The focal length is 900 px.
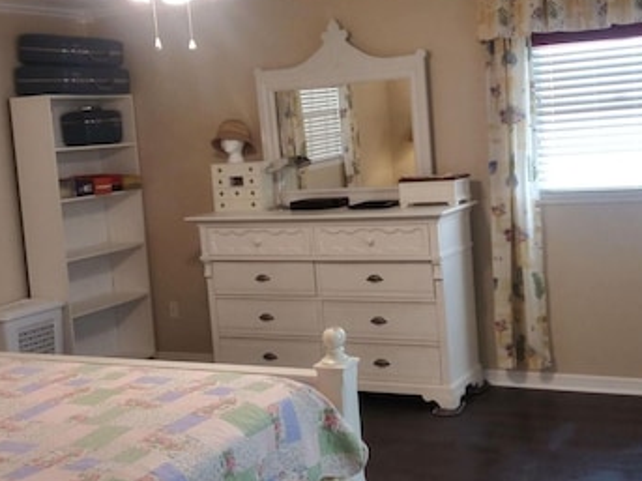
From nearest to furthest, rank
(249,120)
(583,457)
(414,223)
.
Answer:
(583,457)
(414,223)
(249,120)

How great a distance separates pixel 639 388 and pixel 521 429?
80 cm

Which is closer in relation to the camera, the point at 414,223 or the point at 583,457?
the point at 583,457

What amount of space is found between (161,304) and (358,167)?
172 centimetres

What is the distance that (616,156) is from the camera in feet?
14.8

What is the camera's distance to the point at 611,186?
4.53 m

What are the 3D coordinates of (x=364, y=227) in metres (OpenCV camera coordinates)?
(0.23, -0.07, 4.69)

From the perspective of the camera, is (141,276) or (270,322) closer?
(270,322)

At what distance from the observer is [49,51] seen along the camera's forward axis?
5.38 m

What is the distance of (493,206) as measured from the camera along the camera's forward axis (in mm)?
4762

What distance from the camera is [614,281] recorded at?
4.58 meters

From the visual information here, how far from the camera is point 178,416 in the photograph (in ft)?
8.58

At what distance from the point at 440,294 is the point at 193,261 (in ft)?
6.39

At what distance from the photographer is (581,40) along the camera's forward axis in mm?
4503

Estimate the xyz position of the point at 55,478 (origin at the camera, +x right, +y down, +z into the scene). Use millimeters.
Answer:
(-647, 581, 2234)

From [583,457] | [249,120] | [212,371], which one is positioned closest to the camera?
[212,371]

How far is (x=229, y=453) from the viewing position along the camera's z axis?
95.6 inches

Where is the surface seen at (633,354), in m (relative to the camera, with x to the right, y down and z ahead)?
(1.62, 0.59, 4.59)

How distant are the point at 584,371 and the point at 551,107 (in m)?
1.41

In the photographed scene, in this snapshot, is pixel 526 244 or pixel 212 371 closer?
pixel 212 371

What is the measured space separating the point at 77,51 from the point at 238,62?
96cm

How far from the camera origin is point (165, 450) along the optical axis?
93.2 inches

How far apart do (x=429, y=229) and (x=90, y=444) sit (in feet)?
7.90
